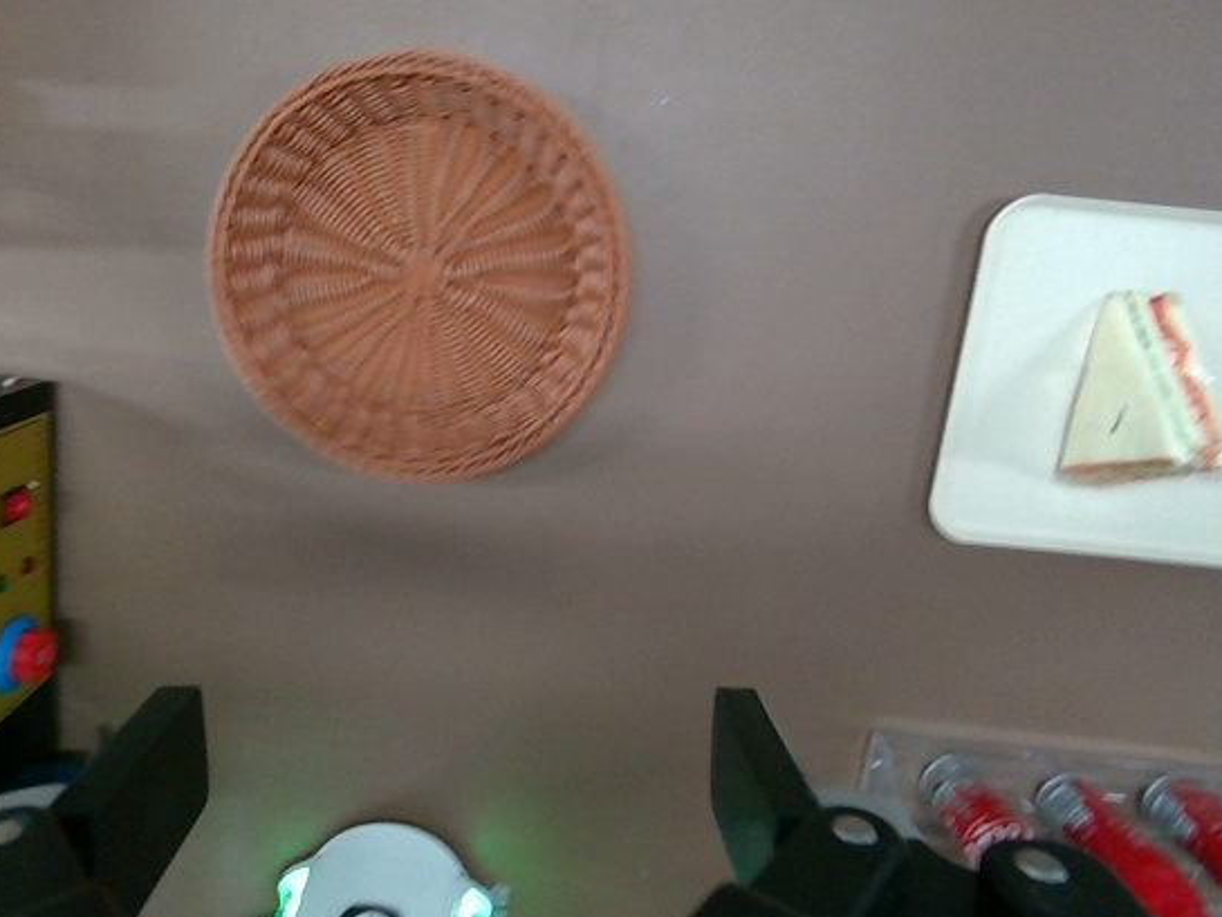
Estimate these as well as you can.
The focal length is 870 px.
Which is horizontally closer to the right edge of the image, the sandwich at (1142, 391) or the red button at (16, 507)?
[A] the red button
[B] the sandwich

B

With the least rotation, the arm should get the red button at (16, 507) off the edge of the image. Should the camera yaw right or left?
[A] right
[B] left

A

